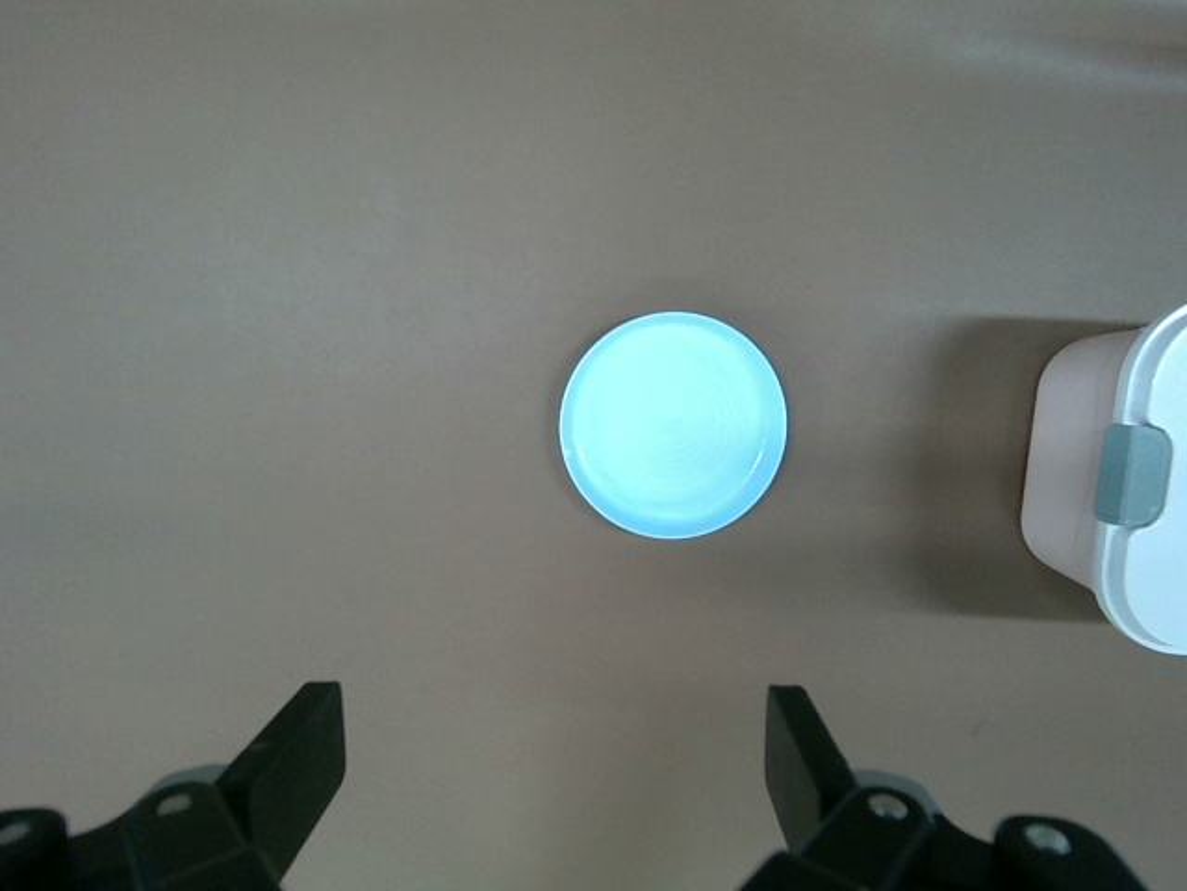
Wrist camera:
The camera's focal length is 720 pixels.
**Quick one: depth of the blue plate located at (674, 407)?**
59.9 centimetres

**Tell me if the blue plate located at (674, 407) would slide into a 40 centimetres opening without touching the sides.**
yes

